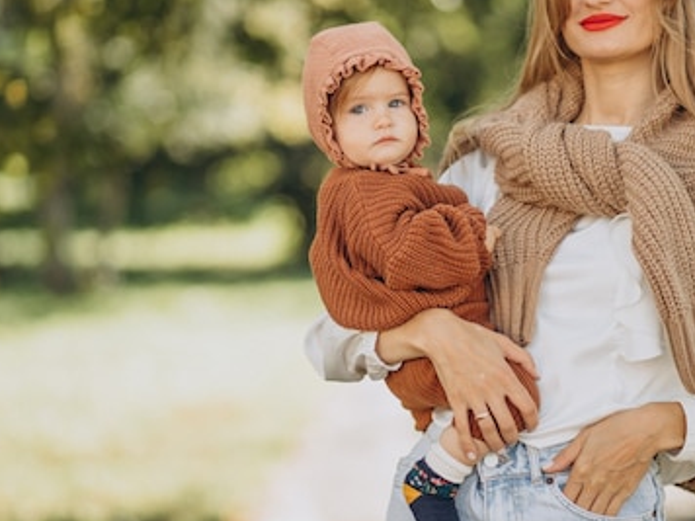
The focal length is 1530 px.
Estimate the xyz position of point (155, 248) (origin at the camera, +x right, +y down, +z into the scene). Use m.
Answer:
(-4.05, -0.25, 32.45)

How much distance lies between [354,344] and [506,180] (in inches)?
15.7

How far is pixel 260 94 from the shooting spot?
22253mm

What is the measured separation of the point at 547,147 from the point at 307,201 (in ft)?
86.6

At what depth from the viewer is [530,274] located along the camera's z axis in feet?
8.52

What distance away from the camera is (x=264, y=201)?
1445 inches

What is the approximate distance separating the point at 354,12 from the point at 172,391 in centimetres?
625

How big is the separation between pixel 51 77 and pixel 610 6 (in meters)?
14.7

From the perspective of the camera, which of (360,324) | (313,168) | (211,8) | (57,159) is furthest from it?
(313,168)

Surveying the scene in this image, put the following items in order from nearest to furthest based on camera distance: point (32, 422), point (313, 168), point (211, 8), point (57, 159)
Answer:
point (57, 159) < point (32, 422) < point (211, 8) < point (313, 168)

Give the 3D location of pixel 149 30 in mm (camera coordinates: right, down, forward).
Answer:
(-791, -920, 6148)

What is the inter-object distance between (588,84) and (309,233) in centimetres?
2597

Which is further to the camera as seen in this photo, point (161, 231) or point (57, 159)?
point (161, 231)

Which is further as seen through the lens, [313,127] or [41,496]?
[41,496]

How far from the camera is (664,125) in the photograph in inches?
105

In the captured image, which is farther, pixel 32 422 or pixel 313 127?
pixel 32 422

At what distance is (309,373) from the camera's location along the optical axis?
14.4 meters

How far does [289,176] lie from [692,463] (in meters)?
26.5

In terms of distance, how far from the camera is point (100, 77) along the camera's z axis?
16.3 meters

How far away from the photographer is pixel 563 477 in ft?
8.25

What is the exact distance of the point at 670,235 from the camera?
249 centimetres

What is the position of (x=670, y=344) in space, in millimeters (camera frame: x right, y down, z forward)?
(531, 138, 2505)

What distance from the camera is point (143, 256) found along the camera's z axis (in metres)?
30.4
